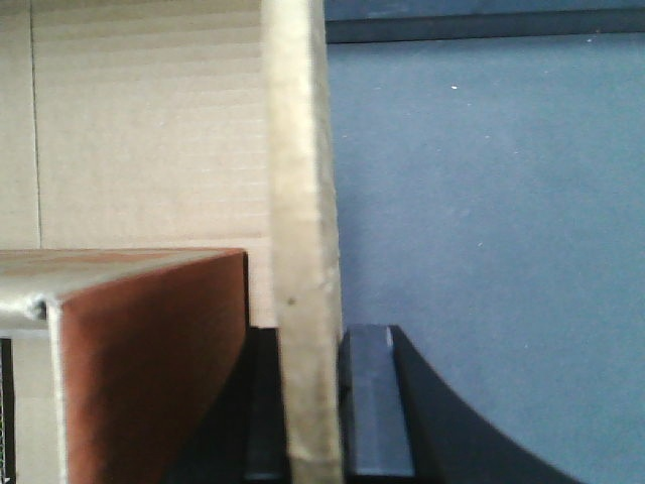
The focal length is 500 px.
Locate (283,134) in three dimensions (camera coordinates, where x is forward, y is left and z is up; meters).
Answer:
(0.074, 0.006, 0.014)

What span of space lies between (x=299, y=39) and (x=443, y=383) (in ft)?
0.202

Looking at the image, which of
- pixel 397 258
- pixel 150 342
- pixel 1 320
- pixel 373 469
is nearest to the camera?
pixel 373 469

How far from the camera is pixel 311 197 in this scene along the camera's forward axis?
0.074 metres

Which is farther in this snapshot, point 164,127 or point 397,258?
point 397,258

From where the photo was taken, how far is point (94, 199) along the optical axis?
267mm

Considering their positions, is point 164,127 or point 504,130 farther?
point 504,130

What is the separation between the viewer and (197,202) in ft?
0.865

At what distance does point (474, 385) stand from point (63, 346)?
47.7cm

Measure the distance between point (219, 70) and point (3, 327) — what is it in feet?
0.628

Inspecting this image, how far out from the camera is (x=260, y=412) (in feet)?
0.271

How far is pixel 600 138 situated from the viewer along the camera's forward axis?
63.3 centimetres

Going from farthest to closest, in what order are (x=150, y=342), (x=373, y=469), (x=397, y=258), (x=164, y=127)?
(x=397, y=258) > (x=164, y=127) > (x=150, y=342) > (x=373, y=469)

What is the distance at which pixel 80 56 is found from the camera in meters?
0.270

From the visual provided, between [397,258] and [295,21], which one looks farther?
[397,258]

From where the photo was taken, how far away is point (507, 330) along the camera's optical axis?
524 mm

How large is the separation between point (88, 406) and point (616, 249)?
0.583 m

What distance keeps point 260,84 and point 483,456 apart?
0.742ft

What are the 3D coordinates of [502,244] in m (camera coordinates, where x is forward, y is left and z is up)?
(0.573, -0.207, -0.021)

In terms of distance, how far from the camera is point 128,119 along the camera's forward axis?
0.867 ft

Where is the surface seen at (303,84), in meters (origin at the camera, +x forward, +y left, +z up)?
(0.074, 0.003, 0.021)

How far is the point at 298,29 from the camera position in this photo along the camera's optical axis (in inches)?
2.89

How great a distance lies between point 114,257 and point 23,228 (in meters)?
0.126
